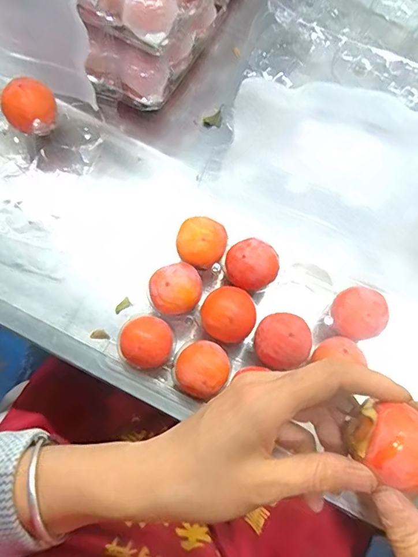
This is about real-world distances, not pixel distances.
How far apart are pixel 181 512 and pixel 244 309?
144mm

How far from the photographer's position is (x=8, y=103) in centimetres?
38.2

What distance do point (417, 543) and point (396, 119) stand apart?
0.939 feet

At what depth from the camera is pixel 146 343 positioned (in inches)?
12.53

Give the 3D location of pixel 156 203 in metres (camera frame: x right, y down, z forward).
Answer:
(-0.053, -0.075, 0.438)

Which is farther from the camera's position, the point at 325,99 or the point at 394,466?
the point at 325,99

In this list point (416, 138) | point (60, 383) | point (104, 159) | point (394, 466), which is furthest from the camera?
point (60, 383)

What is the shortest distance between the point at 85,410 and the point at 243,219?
0.869ft

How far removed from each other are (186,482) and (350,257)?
22.4cm

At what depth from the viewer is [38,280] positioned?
0.386m

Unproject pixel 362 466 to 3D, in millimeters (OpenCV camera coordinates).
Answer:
(82, 101, 235)

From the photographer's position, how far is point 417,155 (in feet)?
1.112

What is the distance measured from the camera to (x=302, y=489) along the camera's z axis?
0.238m

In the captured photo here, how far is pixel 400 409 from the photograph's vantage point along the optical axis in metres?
0.239

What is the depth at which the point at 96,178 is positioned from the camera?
1.380 feet

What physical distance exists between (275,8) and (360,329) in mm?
320

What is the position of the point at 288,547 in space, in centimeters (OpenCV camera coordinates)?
(7.6, 25.7, 41.9)

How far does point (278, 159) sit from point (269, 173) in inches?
0.54

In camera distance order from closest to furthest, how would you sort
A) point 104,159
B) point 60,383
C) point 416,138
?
1. point 416,138
2. point 104,159
3. point 60,383

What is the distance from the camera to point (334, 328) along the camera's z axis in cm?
33.8

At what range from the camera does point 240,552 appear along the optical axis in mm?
416

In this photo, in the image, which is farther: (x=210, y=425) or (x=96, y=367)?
(x=96, y=367)
